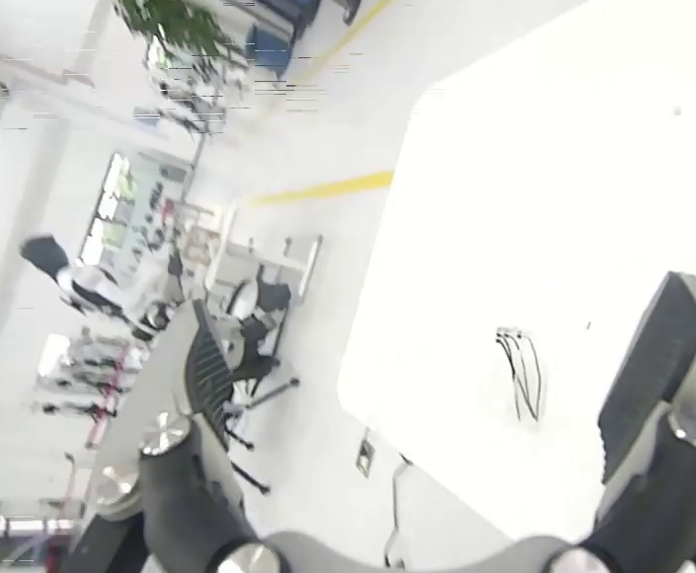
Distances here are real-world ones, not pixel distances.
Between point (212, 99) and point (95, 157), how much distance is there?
5.435ft

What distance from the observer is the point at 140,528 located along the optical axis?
0.282 ft

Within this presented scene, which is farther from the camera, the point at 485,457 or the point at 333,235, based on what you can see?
the point at 333,235

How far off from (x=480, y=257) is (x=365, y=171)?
224.8cm

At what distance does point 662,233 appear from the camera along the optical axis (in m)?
0.327

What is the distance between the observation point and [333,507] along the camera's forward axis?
2052 mm

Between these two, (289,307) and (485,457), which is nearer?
(485,457)

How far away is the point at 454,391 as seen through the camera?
1.692 ft

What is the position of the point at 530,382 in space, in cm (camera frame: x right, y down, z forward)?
(18.4, 9.5, 41.7)

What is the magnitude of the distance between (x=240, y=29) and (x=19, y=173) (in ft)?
10.420

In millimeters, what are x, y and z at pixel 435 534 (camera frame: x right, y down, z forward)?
(297, 803, 1421)

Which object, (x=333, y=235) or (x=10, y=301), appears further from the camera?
(x=10, y=301)

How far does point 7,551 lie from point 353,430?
5.447 m

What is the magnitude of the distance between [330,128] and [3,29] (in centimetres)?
476.2

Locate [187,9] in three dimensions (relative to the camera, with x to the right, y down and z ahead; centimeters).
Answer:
(-176.7, -317.4, 527.5)

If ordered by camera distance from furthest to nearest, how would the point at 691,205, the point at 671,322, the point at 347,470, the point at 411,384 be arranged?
the point at 347,470, the point at 411,384, the point at 691,205, the point at 671,322

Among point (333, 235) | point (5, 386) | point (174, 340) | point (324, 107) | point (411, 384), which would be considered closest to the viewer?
point (174, 340)

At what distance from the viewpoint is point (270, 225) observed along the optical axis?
4199 millimetres

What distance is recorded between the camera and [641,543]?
0.191ft

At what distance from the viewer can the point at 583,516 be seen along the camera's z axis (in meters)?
0.336

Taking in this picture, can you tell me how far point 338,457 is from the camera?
6.970 feet

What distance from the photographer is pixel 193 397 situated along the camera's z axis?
9.7cm

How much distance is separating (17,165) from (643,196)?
7.115 meters
